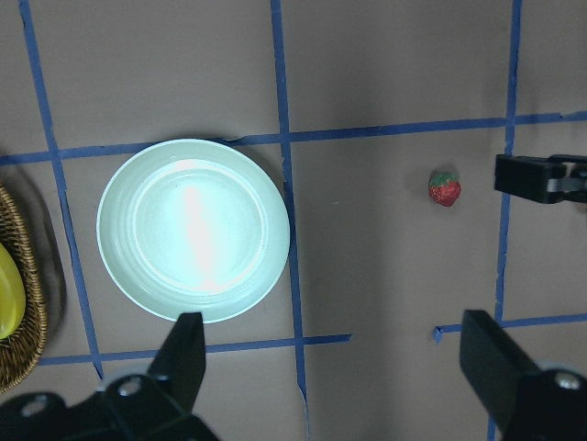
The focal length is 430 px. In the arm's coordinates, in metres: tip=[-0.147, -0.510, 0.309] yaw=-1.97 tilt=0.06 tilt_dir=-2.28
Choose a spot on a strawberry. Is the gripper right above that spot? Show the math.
Strawberry: at (443, 186)
Spot straight below the gripper: (301, 191)
Gap right in the picture ~ 0.145 m
Gap up in the picture ~ 0.007 m
Picture right, in the arm's axes = (cos(yaw), sin(yaw)) = (cos(-1.97), sin(-1.97)) = (-0.389, -0.921)
Picture up, in the arm's axes = (-sin(yaw), cos(yaw)) = (0.921, -0.389)
Move = gap right * picture right + gap up * picture up = 0.145 * (-0.389, -0.921) + 0.007 * (0.921, -0.389) = (-0.050, -0.136) m
Target = tip + move = (-0.147, -0.510) + (-0.050, -0.136) = (-0.197, -0.646) m
Distance to move = sqrt((-0.050)**2 + (-0.136)**2) = 0.145 m
Lined up (within 0.02 m)? 0.145 >= 0.02, so no
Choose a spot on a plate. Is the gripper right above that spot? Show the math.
Plate: at (193, 225)
Spot straight below the gripper: (301, 191)
Gap right in the picture ~ -0.116 m
Gap up in the picture ~ -0.033 m
Picture right, in the arm's axes = (cos(yaw), sin(yaw)) = (cos(-1.97), sin(-1.97)) = (-0.389, -0.921)
Picture up, in the arm's axes = (-sin(yaw), cos(yaw)) = (0.921, -0.389)
Move = gap right * picture right + gap up * picture up = -0.116 * (-0.389, -0.921) + (-0.033) * (0.921, -0.389) = (0.015, 0.120) m
Target = tip + move = (-0.147, -0.510) + (0.015, 0.120) = (-0.132, -0.390) m
Distance to move = sqrt(0.015**2 + 0.120**2) = 0.121 m
Lined up (within 0.02 m)? 0.121 >= 0.02, so no
